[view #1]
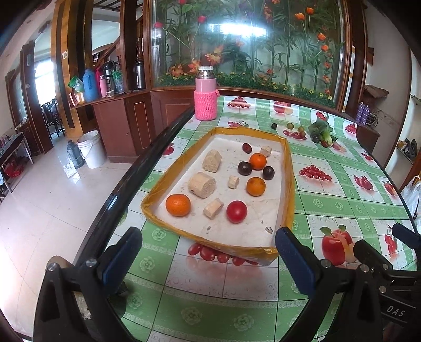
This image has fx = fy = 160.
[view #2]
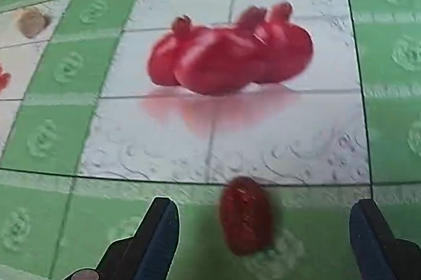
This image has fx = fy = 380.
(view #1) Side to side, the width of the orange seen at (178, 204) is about four centimetres.
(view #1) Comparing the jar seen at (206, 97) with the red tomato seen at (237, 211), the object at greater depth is the jar.
